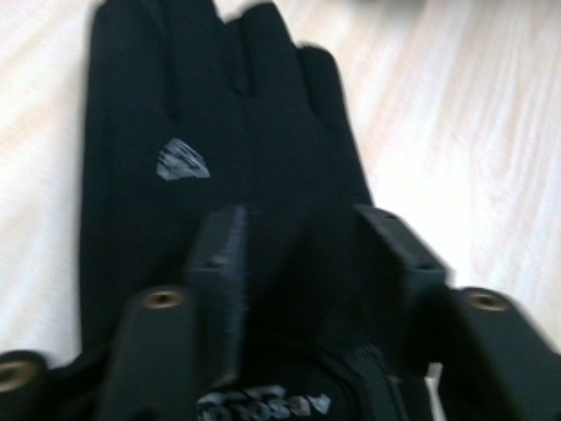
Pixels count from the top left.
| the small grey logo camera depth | 0.143 m |
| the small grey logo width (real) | 0.016 m |
